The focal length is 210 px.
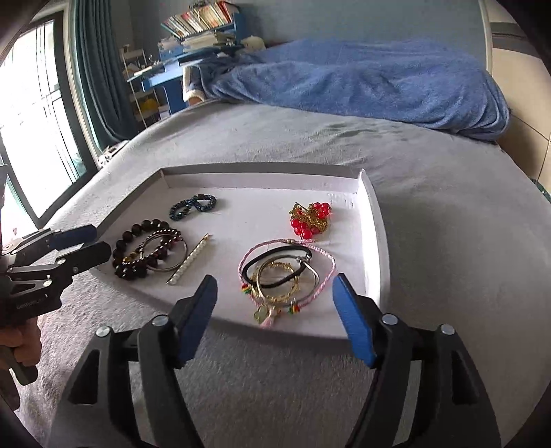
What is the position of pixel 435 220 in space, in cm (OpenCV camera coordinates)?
(19.5, -0.7, 20.0)

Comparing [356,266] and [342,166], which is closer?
[356,266]

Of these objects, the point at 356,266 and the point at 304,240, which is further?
the point at 304,240

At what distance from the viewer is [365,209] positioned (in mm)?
192

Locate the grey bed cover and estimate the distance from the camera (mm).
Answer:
[448, 214], 205 mm

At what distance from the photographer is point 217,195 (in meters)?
0.272

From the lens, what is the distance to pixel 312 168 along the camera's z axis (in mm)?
238

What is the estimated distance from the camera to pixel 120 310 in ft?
0.495

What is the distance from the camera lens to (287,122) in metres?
0.501

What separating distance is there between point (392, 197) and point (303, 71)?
70.1 cm

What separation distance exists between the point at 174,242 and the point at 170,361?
0.171m

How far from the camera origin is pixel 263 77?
701 millimetres

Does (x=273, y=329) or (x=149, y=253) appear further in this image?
(x=149, y=253)

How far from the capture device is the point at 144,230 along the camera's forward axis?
0.227 metres

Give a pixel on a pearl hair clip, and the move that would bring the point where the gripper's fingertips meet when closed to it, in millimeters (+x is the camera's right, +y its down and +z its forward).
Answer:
(188, 260), offset (-82, -4, 60)

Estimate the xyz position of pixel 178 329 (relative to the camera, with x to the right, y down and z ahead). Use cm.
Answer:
(-3.5, 3.9, 6.7)

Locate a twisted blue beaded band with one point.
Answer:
(191, 202)

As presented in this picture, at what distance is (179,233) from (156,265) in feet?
0.152

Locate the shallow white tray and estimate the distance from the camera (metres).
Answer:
[377,248], 0.143 metres

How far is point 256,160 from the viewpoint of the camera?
13.46 inches

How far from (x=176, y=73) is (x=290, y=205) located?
1.471 meters
